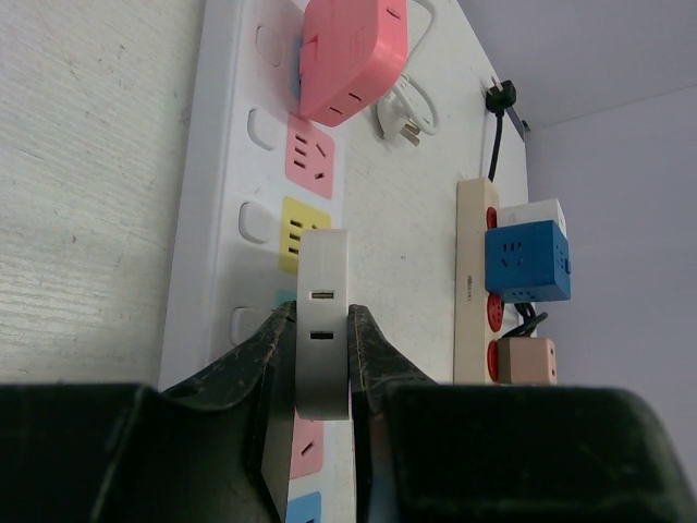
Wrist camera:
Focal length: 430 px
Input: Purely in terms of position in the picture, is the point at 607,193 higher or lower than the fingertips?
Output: higher
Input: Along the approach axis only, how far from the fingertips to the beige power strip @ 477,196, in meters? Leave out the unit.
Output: 0.242
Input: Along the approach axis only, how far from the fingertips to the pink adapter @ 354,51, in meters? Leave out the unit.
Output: 0.095
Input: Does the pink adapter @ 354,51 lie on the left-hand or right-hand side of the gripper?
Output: right
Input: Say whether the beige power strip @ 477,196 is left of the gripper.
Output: no
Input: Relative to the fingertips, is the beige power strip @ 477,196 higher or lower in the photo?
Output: higher
